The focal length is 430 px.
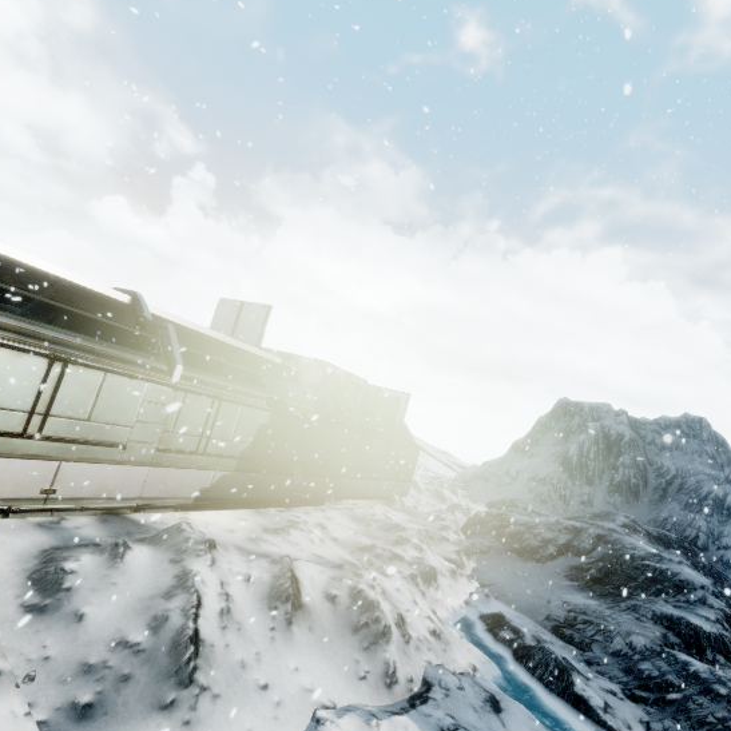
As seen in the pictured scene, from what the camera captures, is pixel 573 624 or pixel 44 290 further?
pixel 573 624

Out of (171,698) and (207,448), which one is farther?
(207,448)

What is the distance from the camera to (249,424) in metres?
11.7

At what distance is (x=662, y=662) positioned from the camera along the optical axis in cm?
981

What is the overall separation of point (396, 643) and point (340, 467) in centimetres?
801

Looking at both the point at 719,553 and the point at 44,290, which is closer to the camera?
the point at 44,290

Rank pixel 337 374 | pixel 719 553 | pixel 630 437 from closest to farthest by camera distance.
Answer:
pixel 337 374
pixel 719 553
pixel 630 437

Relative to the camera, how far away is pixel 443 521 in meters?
18.3

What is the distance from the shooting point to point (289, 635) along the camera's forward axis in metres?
7.12

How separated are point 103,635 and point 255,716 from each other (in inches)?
88.8

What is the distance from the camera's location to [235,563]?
8064mm

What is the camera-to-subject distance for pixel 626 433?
32.5 metres

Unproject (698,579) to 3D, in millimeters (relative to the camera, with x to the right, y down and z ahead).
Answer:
(10470, 6758, 13253)

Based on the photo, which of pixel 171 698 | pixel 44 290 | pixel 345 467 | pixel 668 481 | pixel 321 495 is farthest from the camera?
pixel 668 481

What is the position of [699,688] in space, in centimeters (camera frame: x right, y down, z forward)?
(700, 679, 882)

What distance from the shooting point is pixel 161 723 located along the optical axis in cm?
496

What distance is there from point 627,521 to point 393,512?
12691 millimetres

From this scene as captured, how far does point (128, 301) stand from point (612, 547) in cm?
2018

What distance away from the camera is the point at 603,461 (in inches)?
1248

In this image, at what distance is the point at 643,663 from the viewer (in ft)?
32.6

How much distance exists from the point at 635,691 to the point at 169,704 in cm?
972

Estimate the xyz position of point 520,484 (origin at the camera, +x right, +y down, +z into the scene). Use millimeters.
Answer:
(11939, 9230, 32657)

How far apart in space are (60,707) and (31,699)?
1.05 feet
